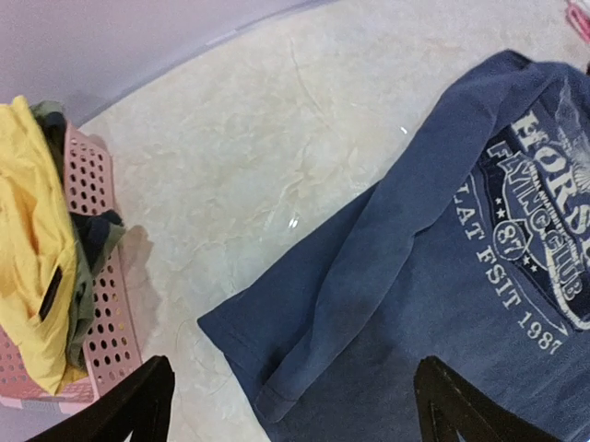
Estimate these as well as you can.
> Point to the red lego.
not visible
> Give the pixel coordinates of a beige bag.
not visible
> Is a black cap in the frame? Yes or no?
no
